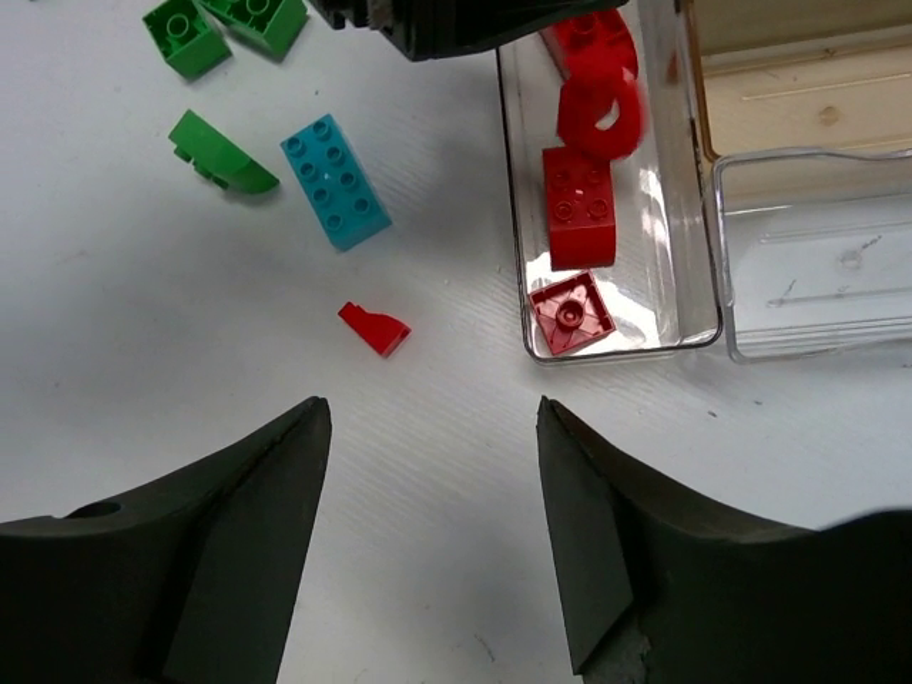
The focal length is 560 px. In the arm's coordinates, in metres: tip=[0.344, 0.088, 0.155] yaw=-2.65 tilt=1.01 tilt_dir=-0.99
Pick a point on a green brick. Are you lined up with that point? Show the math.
Green brick: pixel (191, 46)
Where the gripper would land if it went straight down: (482, 414)
Gap right in the picture ≈ -0.159 m
Gap up in the picture ≈ 0.199 m
Picture right, in the arm's axes = (cos(yaw), sin(yaw)) = (cos(-2.65), sin(-2.65)) = (-0.882, -0.472)
Picture up, in the arm's axes = (-sin(yaw), cos(yaw)) = (0.472, -0.882)
Move = gap right · picture right + gap up · picture up = -0.159 · (-0.882, -0.472) + 0.199 · (0.472, -0.882) = (0.234, -0.100) m
Goal = tip + move = (0.344, 0.088) + (0.234, -0.100) = (0.578, -0.012) m
Length of the move = √(0.234² + (-0.100)²) = 0.254 m
Lined up (within 0.02 m)? 0.254 ≥ 0.02, so no
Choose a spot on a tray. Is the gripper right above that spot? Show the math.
Tray: pixel (657, 291)
Where the gripper would land if it went straight down: (482, 414)
Gap right in the picture ≈ 0.088 m
Gap up in the picture ≈ 0.062 m
Picture right, in the arm's axes = (cos(yaw), sin(yaw)) = (cos(-2.65), sin(-2.65)) = (-0.882, -0.472)
Picture up, in the arm's axes = (-sin(yaw), cos(yaw)) = (0.472, -0.882)
Move = gap right · picture right + gap up · picture up = 0.088 · (-0.882, -0.472) + 0.062 · (0.472, -0.882) = (-0.048, -0.096) m
Goal = tip + move = (0.344, 0.088) + (-0.048, -0.096) = (0.296, -0.008) m
Length of the move = √((-0.048)² + (-0.096)²) = 0.107 m
Lined up (within 0.02 m)? 0.107 ≥ 0.02, so no
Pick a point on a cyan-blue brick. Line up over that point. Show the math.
Cyan-blue brick: pixel (346, 205)
Where the gripper would land if it went straight down: (482, 414)
Gap right in the picture ≈ -0.068 m
Gap up in the picture ≈ 0.106 m
Picture right, in the arm's axes = (cos(yaw), sin(yaw)) = (cos(-2.65), sin(-2.65)) = (-0.882, -0.472)
Picture up, in the arm's axes = (-sin(yaw), cos(yaw)) = (0.472, -0.882)
Move = gap right · picture right + gap up · picture up = -0.068 · (-0.882, -0.472) + 0.106 · (0.472, -0.882) = (0.110, -0.061) m
Goal = tip + move = (0.344, 0.088) + (0.110, -0.061) = (0.454, 0.027) m
Length of the move = √(0.110² + (-0.061)²) = 0.126 m
Lined up before the move (within 0.02 m)? 0.126 ≥ 0.02, so no
